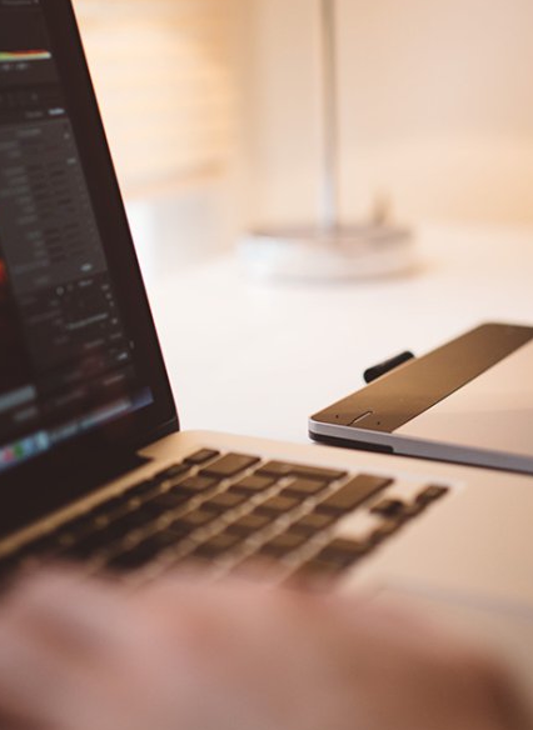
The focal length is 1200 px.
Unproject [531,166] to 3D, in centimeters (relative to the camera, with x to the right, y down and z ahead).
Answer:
(40, -30, 182)

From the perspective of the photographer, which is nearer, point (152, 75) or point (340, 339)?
point (340, 339)

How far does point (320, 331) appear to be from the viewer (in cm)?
119

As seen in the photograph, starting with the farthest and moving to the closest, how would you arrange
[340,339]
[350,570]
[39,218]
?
1. [340,339]
2. [39,218]
3. [350,570]

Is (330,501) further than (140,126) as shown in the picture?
No

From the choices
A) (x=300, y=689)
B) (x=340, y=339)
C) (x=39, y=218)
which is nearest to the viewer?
(x=300, y=689)

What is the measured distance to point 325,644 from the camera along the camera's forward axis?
39 cm

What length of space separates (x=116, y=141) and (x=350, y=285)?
0.54m

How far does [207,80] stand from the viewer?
6.54 ft

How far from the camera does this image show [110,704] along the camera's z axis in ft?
1.27

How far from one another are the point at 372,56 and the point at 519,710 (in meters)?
1.64

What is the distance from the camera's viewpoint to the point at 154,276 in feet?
5.57

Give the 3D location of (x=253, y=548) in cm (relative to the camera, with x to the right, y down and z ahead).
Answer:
(-1, 8, 56)

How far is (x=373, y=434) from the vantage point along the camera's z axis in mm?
776

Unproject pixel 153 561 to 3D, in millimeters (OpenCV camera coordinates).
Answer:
(-52, 90, 547)

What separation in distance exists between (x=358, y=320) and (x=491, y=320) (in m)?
0.13

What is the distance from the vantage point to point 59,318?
0.66 m

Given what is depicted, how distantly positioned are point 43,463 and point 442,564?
21cm

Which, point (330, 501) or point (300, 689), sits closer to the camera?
point (300, 689)

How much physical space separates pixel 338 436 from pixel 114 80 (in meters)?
1.09

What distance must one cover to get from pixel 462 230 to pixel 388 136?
0.27 m

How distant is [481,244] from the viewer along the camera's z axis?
5.36ft

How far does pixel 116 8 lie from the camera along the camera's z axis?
1.74 meters
